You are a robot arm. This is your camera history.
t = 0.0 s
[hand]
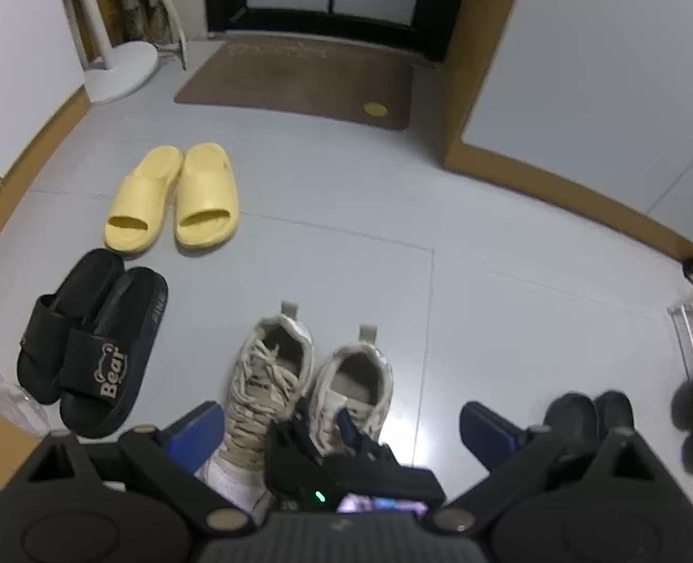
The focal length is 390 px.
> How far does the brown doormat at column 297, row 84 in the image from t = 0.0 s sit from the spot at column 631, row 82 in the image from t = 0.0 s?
That's roughly 757 mm.
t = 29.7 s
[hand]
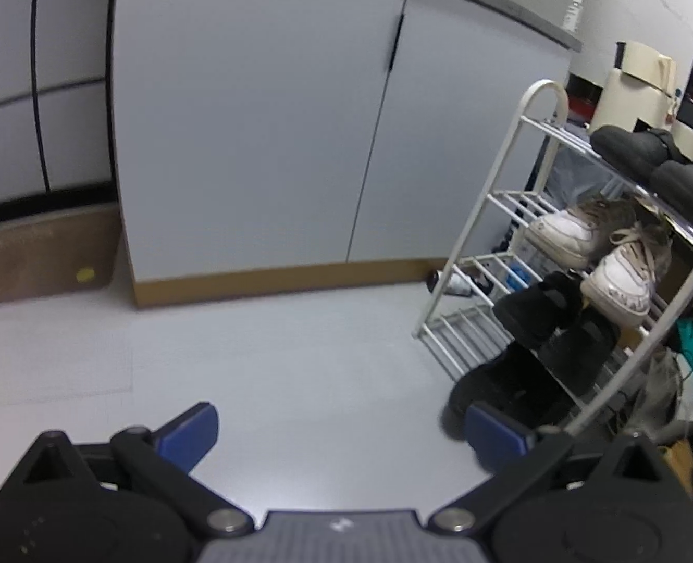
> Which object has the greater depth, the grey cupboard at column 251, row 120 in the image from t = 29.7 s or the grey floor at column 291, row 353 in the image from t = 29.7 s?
The grey floor is more distant.
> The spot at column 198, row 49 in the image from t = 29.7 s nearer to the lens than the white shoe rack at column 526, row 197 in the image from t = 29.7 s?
Yes.
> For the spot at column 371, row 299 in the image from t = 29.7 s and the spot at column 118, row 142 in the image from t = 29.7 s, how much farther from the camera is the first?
The spot at column 371, row 299 in the image from t = 29.7 s is 435 mm farther back.
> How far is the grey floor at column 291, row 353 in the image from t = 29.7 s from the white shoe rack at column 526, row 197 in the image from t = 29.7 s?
Somewhere around 613 mm.
